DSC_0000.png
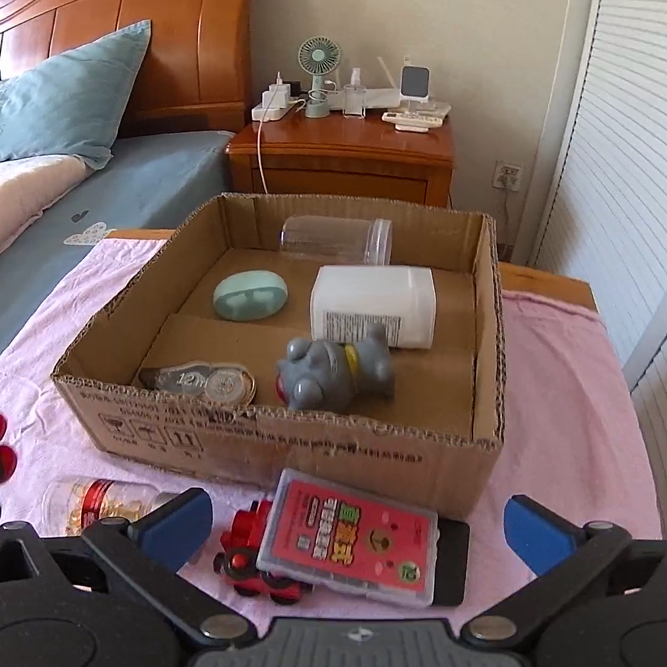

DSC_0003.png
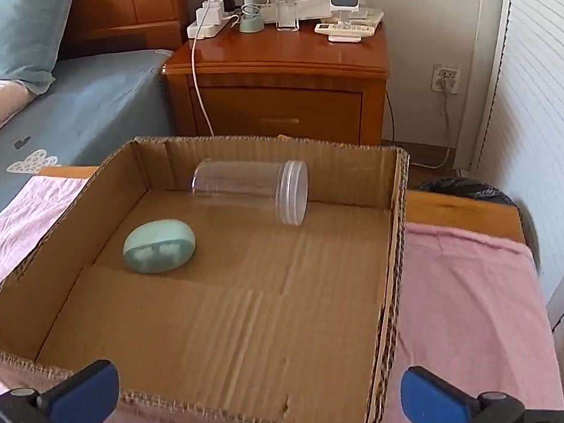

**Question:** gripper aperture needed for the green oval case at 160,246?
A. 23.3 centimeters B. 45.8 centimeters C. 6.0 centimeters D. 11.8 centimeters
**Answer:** C. 6.0 centimeters

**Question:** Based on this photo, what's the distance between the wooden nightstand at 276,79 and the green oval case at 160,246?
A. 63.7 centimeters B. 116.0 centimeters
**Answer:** A. 63.7 centimeters

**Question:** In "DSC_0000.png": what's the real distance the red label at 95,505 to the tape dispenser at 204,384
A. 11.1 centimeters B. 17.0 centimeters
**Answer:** A. 11.1 centimeters

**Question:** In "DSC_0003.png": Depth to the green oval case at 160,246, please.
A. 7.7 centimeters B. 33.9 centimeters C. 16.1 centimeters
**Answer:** B. 33.9 centimeters

